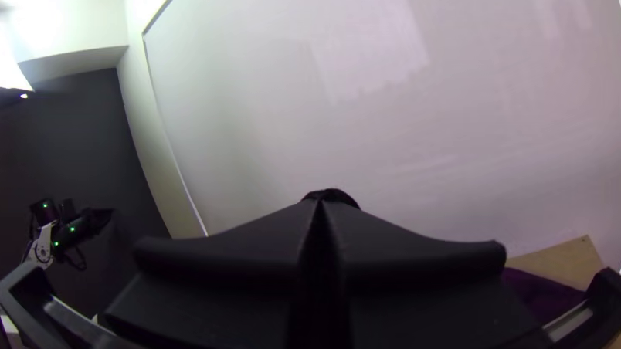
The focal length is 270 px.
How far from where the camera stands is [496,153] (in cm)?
54.4

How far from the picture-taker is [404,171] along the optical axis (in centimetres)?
69.1

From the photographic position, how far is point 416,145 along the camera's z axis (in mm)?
649

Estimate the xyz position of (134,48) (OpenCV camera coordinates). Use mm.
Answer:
(-1083, -706, 1204)

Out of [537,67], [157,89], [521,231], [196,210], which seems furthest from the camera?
[196,210]

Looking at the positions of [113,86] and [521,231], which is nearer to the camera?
[521,231]

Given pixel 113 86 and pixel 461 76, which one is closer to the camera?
pixel 461 76

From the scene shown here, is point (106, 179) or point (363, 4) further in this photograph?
point (106, 179)

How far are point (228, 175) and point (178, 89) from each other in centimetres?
46.7

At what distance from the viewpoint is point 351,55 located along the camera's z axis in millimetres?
645

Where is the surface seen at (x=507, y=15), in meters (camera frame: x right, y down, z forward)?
(0.461, -0.351, 0.405)

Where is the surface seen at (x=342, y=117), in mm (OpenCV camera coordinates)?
(89, -158, 726)

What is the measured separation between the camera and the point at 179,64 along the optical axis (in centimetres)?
101.2

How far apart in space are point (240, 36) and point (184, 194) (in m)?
0.920

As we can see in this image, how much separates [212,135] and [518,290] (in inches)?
43.91

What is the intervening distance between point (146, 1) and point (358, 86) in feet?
4.233

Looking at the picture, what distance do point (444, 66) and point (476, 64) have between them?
0.082m

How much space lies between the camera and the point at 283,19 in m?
0.698

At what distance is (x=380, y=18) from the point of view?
0.567m

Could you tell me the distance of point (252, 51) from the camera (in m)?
0.794

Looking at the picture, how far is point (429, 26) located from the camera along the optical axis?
51.6cm

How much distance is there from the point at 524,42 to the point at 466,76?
0.589 ft

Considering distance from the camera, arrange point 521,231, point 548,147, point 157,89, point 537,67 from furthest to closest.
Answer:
point 157,89
point 521,231
point 548,147
point 537,67
